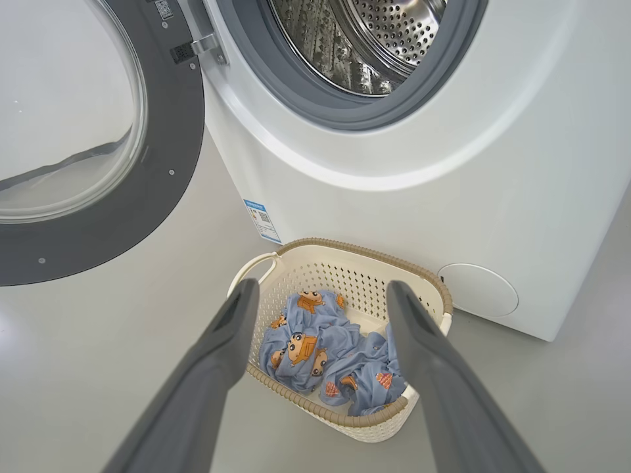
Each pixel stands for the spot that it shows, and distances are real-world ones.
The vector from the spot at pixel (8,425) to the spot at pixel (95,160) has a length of 53.6 centimeters.
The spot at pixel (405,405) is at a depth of 31.1 centimeters.
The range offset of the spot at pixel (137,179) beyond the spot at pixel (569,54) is 22.4 centimeters.
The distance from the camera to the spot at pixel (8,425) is 55.3 centimeters.
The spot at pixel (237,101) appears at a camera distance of 49.8 centimeters.
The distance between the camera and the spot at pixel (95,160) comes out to 41.9 centimeters.
